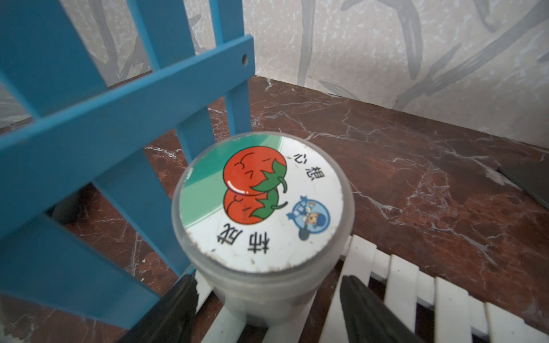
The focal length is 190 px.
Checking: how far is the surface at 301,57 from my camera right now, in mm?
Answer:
415 mm.
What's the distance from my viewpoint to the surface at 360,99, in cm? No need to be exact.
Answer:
40 cm.
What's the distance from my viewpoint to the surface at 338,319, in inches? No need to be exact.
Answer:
5 in.
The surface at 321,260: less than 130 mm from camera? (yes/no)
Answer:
Yes.
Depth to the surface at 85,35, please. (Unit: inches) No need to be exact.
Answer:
16 in.
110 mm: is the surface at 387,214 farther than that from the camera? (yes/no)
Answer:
Yes.
